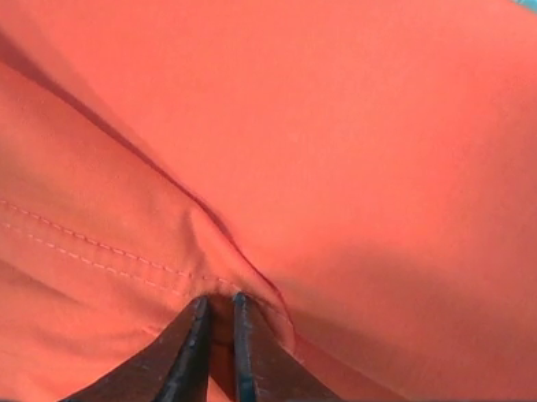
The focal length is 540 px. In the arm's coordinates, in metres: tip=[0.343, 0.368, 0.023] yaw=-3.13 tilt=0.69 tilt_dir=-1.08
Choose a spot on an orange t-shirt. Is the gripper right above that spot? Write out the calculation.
Orange t-shirt: at (113, 119)
Where the gripper would land: (222, 310)
Gap right in the picture: about -0.030 m
Gap up in the picture: about 0.050 m
Picture right, in the arm's axes = (cos(yaw), sin(yaw)) = (cos(-3.13), sin(-3.13)) = (-1.000, -0.012)
Picture up, in the arm's axes = (-sin(yaw), cos(yaw)) = (0.012, -1.000)
Move = gap right * picture right + gap up * picture up = -0.030 * (-1.000, -0.012) + 0.050 * (0.012, -1.000) = (0.031, -0.050) m
Target = tip + move = (0.343, 0.368) + (0.031, -0.050) = (0.374, 0.318) m
Distance to move = sqrt(0.031^2 + (-0.050)^2) = 0.059 m
Lined up (within 0.02 m)? 0.059 >= 0.02, so no
